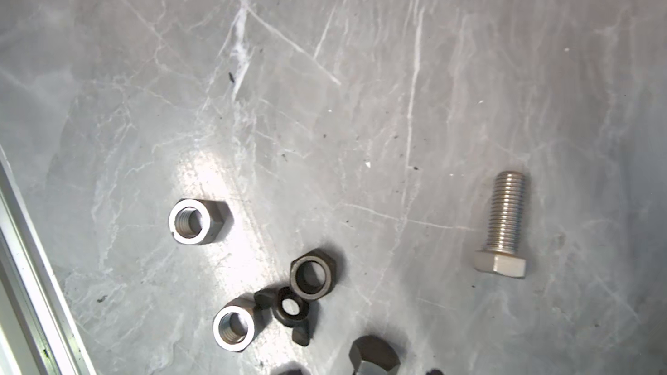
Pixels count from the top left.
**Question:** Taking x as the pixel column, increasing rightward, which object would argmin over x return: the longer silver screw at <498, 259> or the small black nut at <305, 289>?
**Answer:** the small black nut

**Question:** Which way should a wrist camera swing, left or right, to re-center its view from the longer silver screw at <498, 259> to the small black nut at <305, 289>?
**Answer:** left

